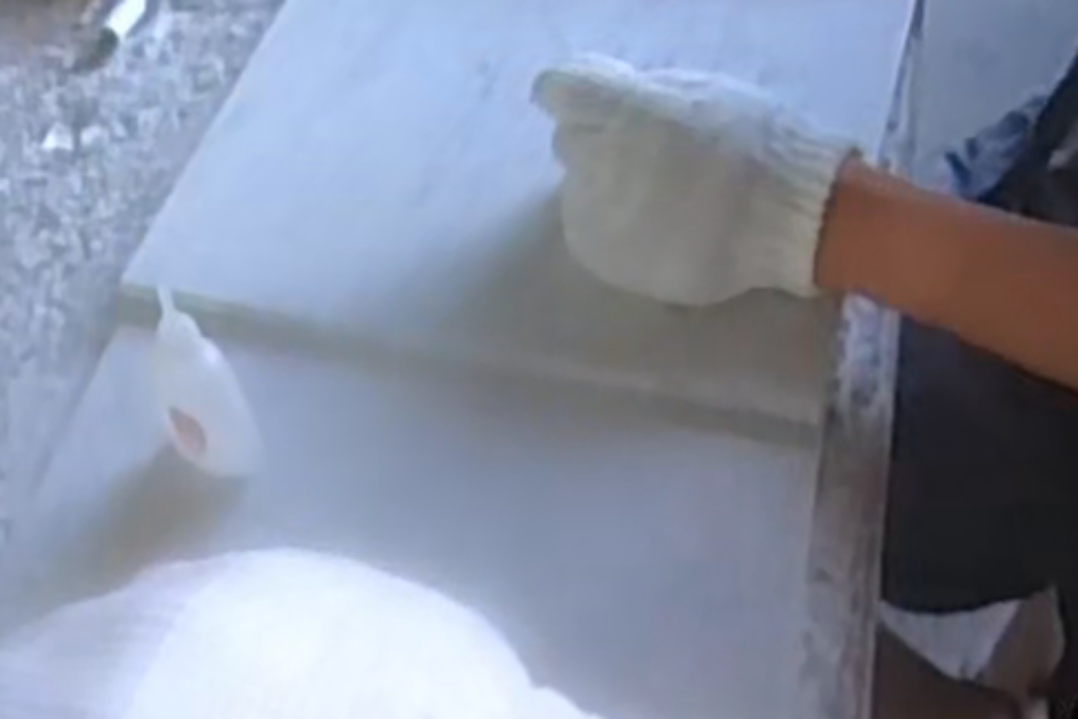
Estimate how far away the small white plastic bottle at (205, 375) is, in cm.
66.6
